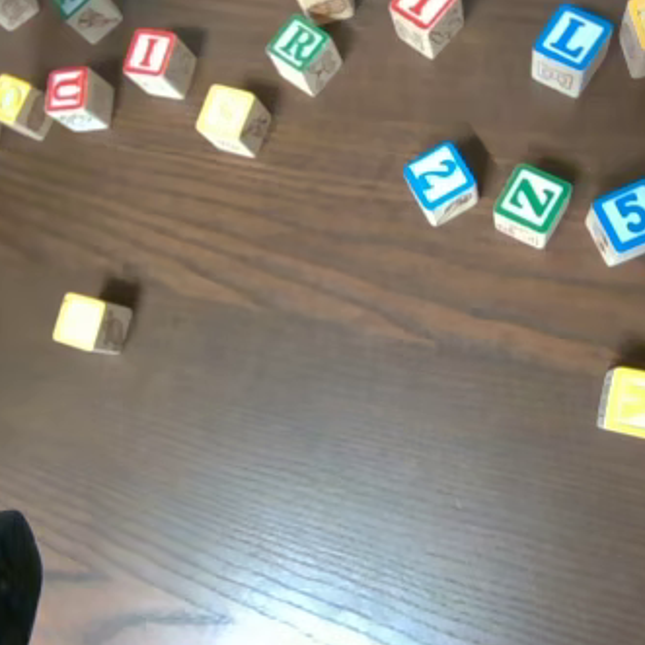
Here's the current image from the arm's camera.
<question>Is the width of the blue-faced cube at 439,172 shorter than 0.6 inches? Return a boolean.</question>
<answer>false</answer>
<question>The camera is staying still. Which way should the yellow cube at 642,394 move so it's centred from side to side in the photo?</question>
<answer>left</answer>
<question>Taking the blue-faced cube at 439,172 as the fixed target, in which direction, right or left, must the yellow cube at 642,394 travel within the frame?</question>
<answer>left</answer>
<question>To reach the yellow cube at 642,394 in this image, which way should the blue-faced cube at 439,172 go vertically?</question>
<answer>down</answer>
